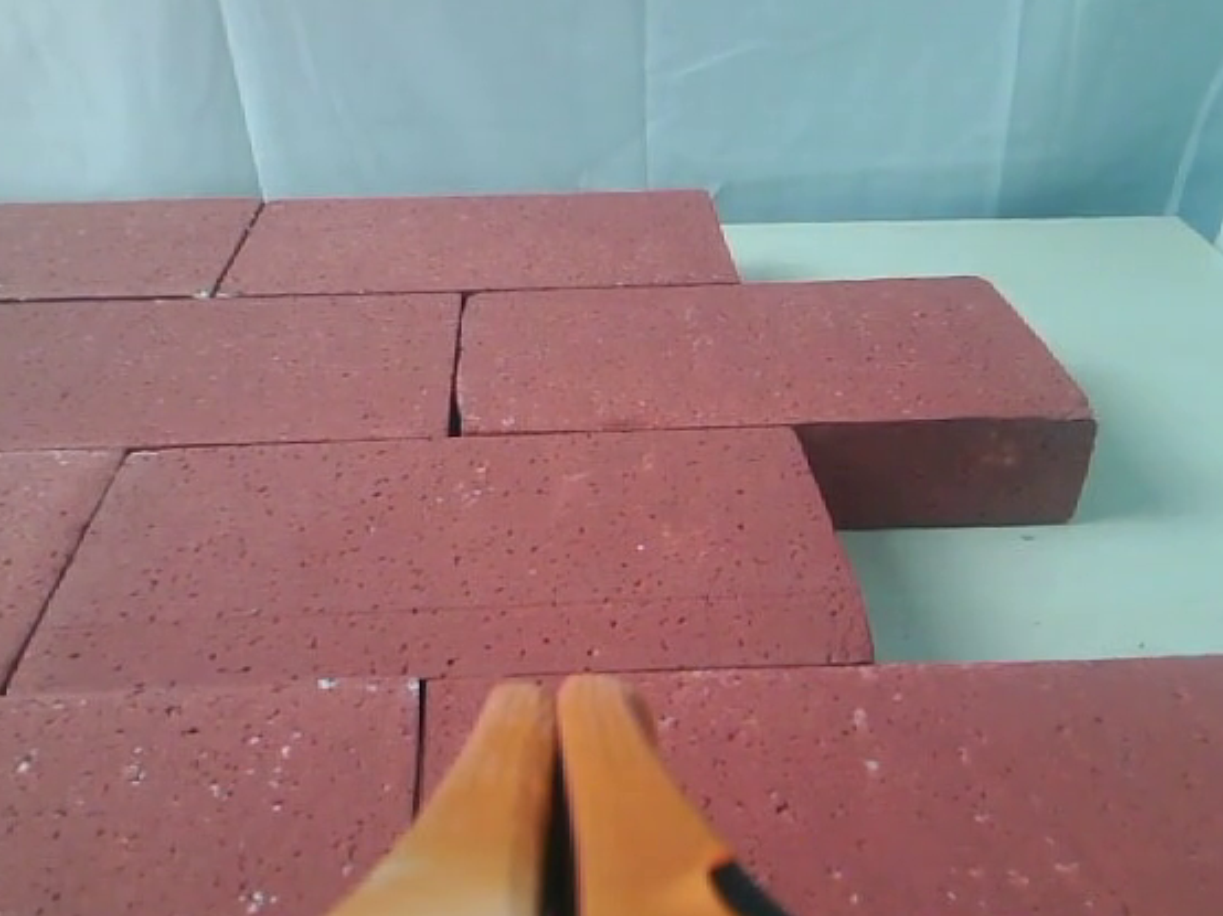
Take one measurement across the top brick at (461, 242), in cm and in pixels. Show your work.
True span ≈ 23.3 cm
Endpoints: (242, 248), (724, 237)
Apparent span = √((724 − 242)² + (248 − 237)²) = 482 px
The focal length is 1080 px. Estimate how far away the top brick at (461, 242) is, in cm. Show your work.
Depth = focal length × true span ÷ apparent span = 1080 × 23.3 ÷ 482 = 52.2 cm
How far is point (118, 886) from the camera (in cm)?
24.3
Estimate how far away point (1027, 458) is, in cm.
40.4
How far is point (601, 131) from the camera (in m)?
0.68
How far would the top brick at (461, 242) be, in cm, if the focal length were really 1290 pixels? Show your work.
Depth = focal length × true span ÷ apparent span = 1290 × 23.3 ÷ 482 = 62.4 cm
